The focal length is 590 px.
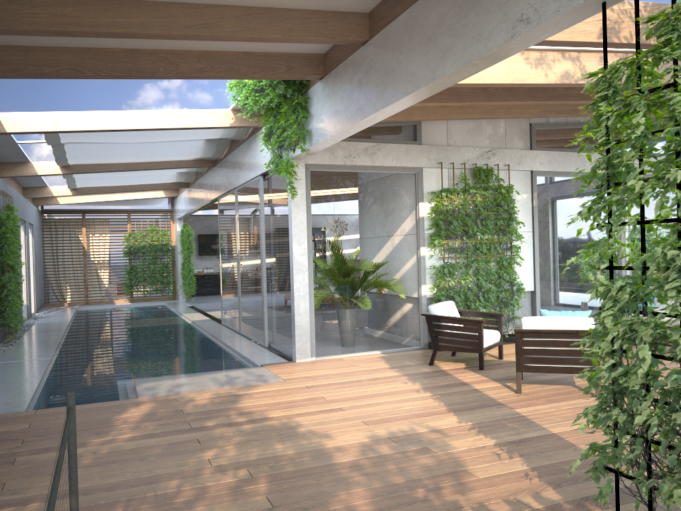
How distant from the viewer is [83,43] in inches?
219

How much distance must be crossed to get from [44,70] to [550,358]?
556 cm

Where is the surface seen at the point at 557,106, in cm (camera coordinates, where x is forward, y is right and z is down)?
(891, 328, -225)

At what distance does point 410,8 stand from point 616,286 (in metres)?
2.91

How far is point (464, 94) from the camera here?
7.25m

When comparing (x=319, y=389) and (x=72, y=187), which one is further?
(x=72, y=187)

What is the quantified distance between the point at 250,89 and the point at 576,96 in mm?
4344

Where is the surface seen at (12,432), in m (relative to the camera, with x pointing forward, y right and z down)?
(5.00, -2.78, 1.50)

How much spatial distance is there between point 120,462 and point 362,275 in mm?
4660

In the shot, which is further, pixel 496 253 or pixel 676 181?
pixel 496 253

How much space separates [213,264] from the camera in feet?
73.9

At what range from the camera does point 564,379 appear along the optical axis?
6.37 meters

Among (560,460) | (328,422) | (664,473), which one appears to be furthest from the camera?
(328,422)

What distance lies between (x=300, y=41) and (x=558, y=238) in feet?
19.8

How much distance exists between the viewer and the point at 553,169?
31.2 feet

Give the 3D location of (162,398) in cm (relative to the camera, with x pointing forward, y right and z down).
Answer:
(607, -183, 147)

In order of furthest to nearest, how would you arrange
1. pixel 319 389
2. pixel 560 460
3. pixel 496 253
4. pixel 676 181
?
pixel 496 253
pixel 319 389
pixel 560 460
pixel 676 181

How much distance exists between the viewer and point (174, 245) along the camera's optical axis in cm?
2036

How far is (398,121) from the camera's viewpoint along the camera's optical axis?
26.3ft

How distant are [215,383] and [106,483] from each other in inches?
115

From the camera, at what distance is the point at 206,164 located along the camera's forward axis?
12.9 m

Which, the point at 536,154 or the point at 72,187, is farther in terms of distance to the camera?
the point at 72,187

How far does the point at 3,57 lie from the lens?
17.8 ft
